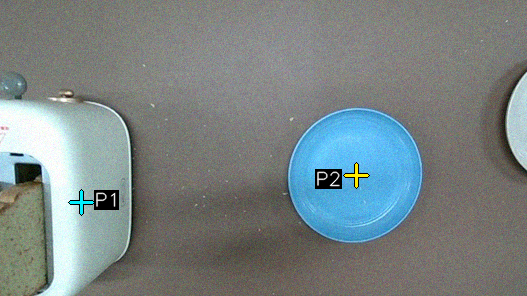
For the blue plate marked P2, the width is 7.9 in.
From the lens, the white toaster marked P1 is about 15.3 in away.
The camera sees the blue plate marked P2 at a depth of 21.9 in.
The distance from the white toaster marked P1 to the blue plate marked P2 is 14.1 in.
